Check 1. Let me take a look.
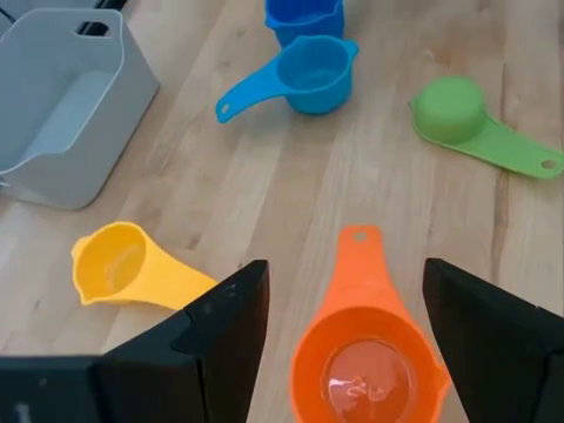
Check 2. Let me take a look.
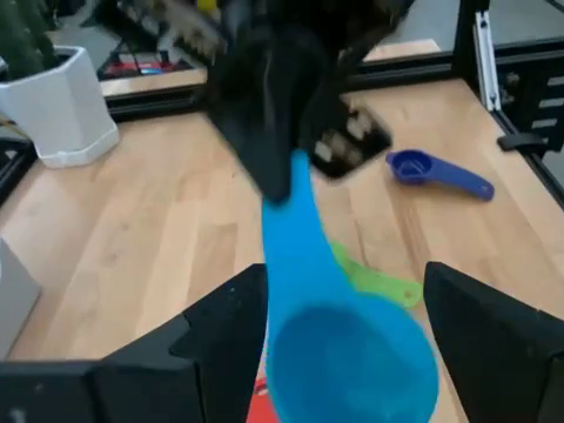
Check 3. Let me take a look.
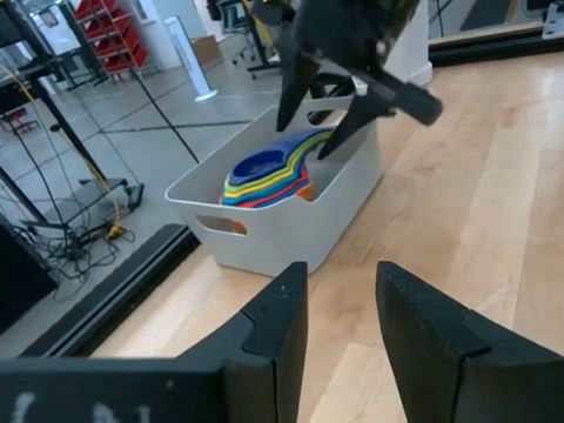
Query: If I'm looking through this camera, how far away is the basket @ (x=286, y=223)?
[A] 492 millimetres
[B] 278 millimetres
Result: [B] 278 millimetres
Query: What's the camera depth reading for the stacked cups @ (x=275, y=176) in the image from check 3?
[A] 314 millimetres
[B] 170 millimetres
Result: [A] 314 millimetres
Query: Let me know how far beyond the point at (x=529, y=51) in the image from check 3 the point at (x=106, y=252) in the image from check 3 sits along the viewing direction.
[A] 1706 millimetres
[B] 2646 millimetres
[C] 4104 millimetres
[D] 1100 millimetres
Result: [A] 1706 millimetres
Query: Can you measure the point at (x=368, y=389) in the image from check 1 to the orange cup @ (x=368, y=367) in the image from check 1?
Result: 14 millimetres.
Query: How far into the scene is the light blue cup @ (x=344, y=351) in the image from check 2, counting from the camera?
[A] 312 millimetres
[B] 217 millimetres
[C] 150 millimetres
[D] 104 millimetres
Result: [C] 150 millimetres
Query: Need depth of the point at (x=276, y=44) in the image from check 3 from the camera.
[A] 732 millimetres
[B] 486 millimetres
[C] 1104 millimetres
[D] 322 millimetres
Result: [D] 322 millimetres
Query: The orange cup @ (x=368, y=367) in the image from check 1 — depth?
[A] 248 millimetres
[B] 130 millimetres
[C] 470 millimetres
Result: [A] 248 millimetres
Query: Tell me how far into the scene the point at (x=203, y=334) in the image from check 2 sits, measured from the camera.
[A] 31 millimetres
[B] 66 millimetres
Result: [B] 66 millimetres
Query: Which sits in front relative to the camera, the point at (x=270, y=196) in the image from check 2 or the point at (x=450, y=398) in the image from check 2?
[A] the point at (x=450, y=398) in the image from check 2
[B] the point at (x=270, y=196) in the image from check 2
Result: [B] the point at (x=270, y=196) in the image from check 2
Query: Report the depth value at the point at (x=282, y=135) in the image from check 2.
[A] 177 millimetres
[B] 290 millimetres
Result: [A] 177 millimetres
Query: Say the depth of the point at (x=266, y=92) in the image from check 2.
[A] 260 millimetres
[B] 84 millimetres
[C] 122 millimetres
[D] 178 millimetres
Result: [D] 178 millimetres
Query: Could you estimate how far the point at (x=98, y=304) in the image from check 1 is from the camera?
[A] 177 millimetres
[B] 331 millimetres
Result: [B] 331 millimetres
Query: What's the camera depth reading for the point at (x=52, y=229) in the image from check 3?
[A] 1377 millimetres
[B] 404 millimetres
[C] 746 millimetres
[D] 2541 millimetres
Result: [D] 2541 millimetres
